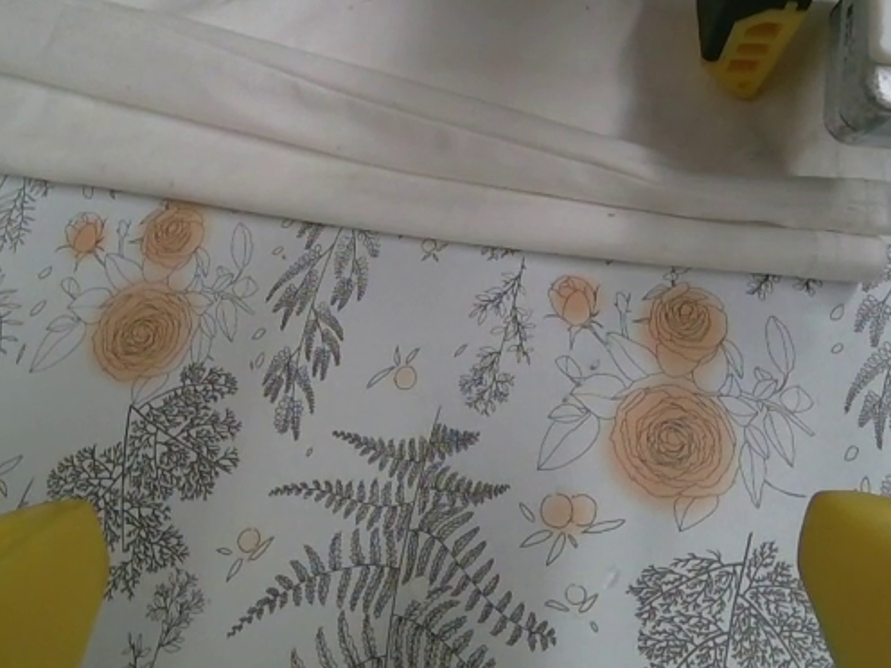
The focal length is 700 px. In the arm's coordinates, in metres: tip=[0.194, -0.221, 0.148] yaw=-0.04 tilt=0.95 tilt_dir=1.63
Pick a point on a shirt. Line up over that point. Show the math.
Shirt: at (306, 76)
Going straight down, the gripper lands at: (509, 593)
Error right in the picture ≈ -0.074 m
Error up in the picture ≈ 0.198 m
Picture right, in the arm's axes = (cos(yaw), sin(yaw)) = (cos(-0.04), sin(-0.04)) = (0.999, -0.040)
Picture up, in the arm's axes = (-sin(yaw), cos(yaw)) = (0.040, 0.999)
Move = error right × picture right + error up × picture up = -0.074 × (0.999, -0.040) + 0.198 × (0.040, 0.999) = (-0.066, 0.201) m
Goal = tip + move = (0.194, -0.221) + (-0.066, 0.201) = (0.128, -0.020) m
Distance to move = √((-0.066)² + 0.201²) = 0.212 m
Lined up before the move (within 0.02 m)? 0.212 ≥ 0.02, so no
